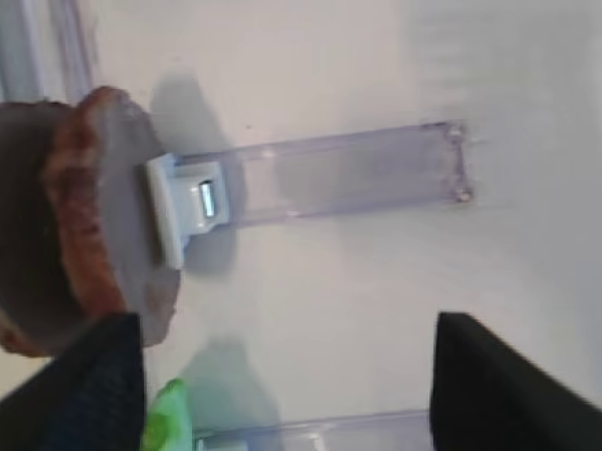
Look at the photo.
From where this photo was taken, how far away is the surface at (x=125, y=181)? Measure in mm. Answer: around 217 millimeters
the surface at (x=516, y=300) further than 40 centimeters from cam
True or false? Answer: false
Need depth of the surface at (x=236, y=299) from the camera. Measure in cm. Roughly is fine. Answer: around 29 centimeters
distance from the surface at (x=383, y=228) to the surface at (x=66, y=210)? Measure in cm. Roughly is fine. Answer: around 14 centimeters
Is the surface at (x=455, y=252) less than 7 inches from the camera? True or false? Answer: false
